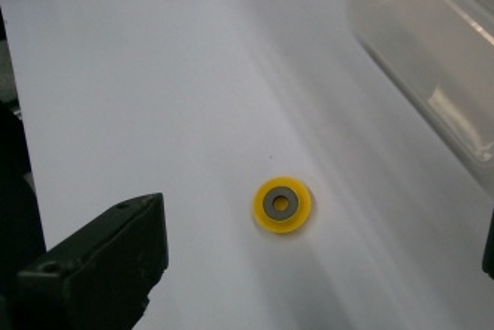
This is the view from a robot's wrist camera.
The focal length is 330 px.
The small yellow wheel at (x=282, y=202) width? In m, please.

I'd put it at 0.029 m.

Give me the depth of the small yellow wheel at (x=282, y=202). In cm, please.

It's 16.8 cm away.

